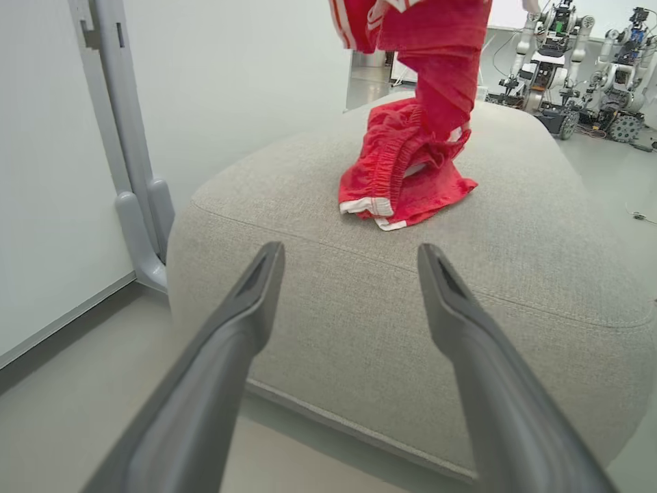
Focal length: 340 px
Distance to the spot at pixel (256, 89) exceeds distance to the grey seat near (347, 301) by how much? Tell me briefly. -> Estimated 518 millimeters.
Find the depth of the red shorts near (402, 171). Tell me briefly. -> Maybe 336 millimeters.
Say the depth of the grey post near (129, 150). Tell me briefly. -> Depth: 587 millimeters.
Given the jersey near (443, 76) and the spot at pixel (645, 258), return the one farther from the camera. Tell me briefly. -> Looks like the spot at pixel (645, 258).
